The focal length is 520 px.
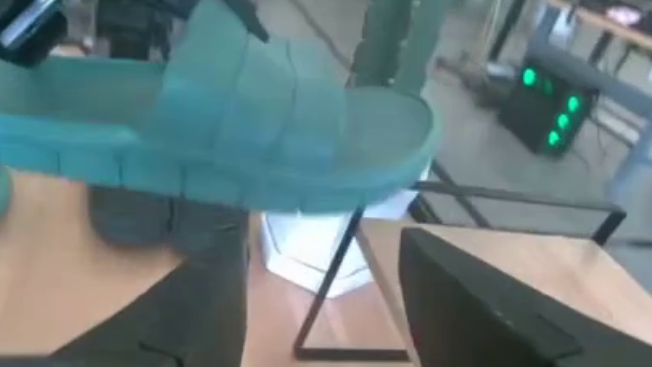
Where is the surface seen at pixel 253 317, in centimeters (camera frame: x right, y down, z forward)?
(-6.3, 11.5, 44.9)

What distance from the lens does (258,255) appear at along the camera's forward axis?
1.711 ft

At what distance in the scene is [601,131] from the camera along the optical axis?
340.1cm

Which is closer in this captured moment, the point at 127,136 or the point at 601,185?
the point at 127,136

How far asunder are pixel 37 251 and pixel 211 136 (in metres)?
0.330

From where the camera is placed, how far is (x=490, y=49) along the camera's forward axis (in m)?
3.757

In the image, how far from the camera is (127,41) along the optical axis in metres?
0.646

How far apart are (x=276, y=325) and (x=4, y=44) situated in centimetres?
31.1

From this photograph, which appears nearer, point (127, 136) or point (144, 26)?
point (127, 136)

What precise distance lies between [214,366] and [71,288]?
39.1cm

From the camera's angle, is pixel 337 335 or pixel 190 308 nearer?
pixel 190 308

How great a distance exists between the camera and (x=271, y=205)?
0.201 meters

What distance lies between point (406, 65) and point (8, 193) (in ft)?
1.193

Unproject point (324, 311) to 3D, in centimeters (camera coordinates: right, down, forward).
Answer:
(-0.3, 11.6, 48.4)

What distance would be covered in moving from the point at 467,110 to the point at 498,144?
0.491 metres

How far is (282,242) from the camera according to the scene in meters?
0.492

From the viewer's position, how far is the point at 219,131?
0.190m

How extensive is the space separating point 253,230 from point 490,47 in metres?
3.567

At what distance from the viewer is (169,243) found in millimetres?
493

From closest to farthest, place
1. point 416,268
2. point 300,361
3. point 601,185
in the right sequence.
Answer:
point 416,268, point 300,361, point 601,185

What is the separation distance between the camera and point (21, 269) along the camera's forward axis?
1.348ft

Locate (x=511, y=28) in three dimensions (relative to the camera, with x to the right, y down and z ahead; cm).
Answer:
(122.9, -104.5, 364.6)

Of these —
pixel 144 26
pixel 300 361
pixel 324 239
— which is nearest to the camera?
pixel 300 361
